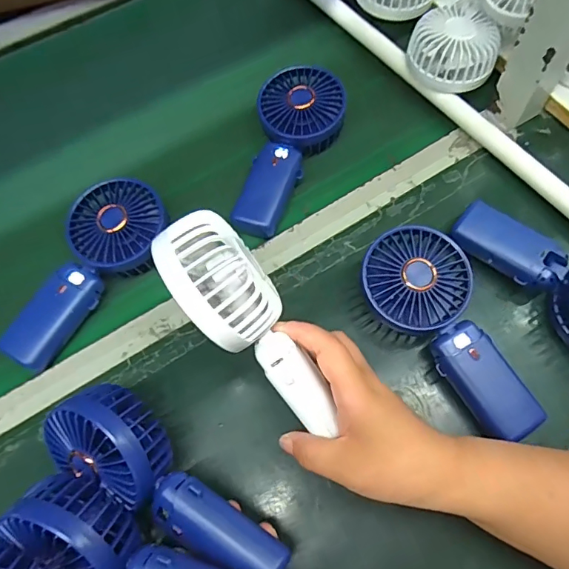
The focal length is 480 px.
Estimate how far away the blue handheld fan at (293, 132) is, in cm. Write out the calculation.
Opposite edges: (306, 65), (267, 239)
Actual span ~ 17.5 cm
Span in the image = sqrt((306 - 267)**2 + (239 - 65)**2) = 178 px
Distance from the camera = focal length * actual span / span in the image = 480 * 17.5 / 178 = 47.2 cm
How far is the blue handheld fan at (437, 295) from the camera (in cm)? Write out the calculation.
Opposite edges: (379, 236), (543, 422)
Actual span ~ 20.0 cm
Span in the image = sqrt((543 - 379)**2 + (422 - 236)**2) = 248 px
Distance from the camera = focal length * actual span / span in the image = 480 * 20.0 / 248 = 38.7 cm
